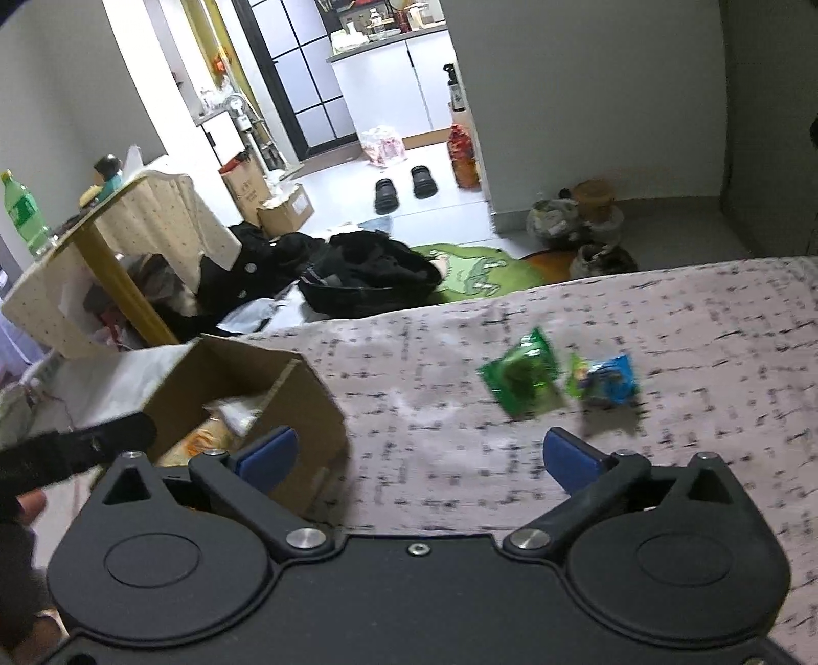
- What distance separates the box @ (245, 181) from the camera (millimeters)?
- roughly 1631 millimeters
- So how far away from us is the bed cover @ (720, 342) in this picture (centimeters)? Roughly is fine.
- roughly 25 centimeters
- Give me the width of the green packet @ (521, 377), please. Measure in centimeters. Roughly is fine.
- roughly 6 centimeters
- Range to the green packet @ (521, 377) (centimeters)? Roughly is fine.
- roughly 29 centimeters
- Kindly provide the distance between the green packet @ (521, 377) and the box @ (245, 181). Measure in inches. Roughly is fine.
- roughly 72 inches
